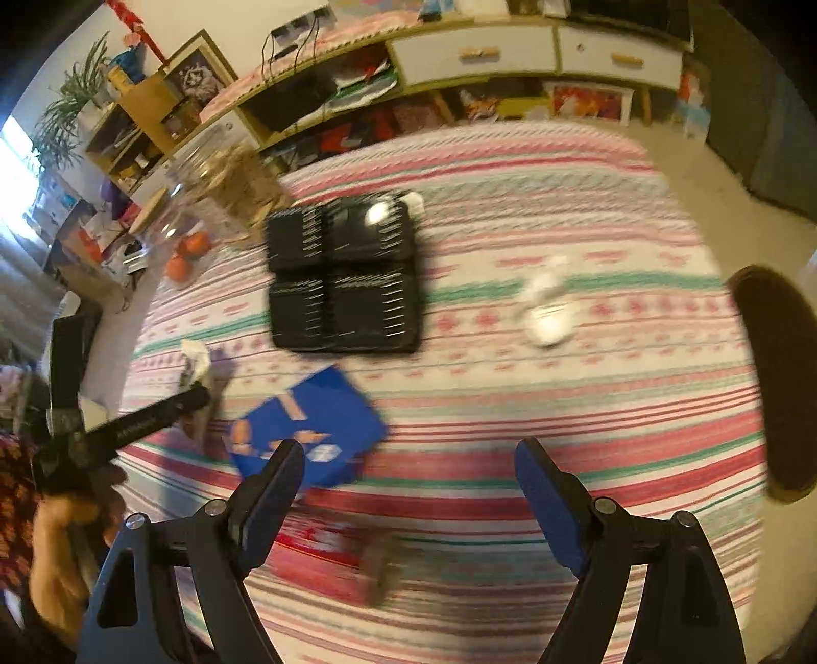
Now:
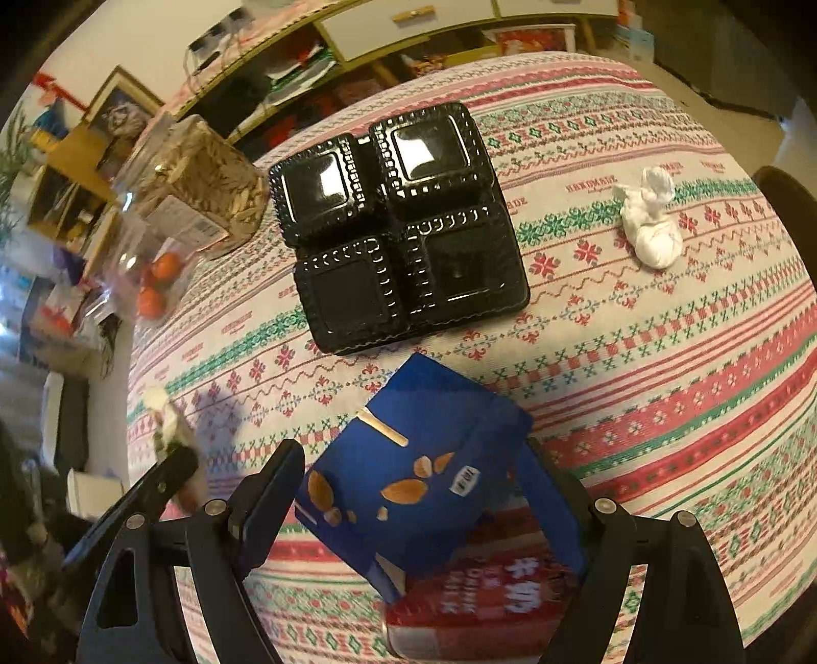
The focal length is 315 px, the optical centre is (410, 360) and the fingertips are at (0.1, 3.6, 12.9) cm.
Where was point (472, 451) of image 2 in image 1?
[336, 438]
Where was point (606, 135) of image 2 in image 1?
[564, 216]
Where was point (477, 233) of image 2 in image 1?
[374, 293]
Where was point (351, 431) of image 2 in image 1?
[270, 402]
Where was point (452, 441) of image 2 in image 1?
[331, 429]
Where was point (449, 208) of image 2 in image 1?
[370, 270]
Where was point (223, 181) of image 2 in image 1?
[253, 194]
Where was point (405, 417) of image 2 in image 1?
[308, 405]
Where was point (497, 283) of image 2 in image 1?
[383, 331]
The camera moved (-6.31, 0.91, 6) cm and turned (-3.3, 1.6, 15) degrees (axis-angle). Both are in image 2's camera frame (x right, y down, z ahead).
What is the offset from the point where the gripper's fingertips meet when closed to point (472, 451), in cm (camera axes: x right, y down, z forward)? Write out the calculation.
In image 1: (336, 438)
Lens distortion: small
Corrected for the turn = (336, 438) rotated by (3.3, -1.6, -15) degrees = (348, 437)
Shift in x = 348 - 472 = -124 px
Pixels from centre = 348 - 410 = -62 px
Depth = (focal length * move right - pixels from centre * move ahead) / shift = (315 * (-6.31) - (-62) * 6) / (-124) = (-1987.65 - (-372)) / (-124) = -1615.65 / (-124) = 13.0 cm
Right of the camera: about 2.7 cm
Down from the camera: about 4.0 cm
Offset = (right, down, depth) - fingertips = (2.7, 4.0, 13.0) - (0.1, 3.6, 12.9) = (2.6, 0.4, 0.1) cm
Between the fingers? maybe
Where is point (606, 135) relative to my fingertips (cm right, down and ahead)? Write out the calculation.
In image 1: (564, 216)
Lens distortion: too large to triangulate
Estimated depth: about 15.9 cm
Right of the camera: about 15.0 cm
Down from the camera: about -17.2 cm
Offset = (right, down, depth) - fingertips = (15.0, -17.2, 15.9) - (0.1, 3.6, 12.9) = (14.9, -20.8, 3.0) cm
Between the fingers? no
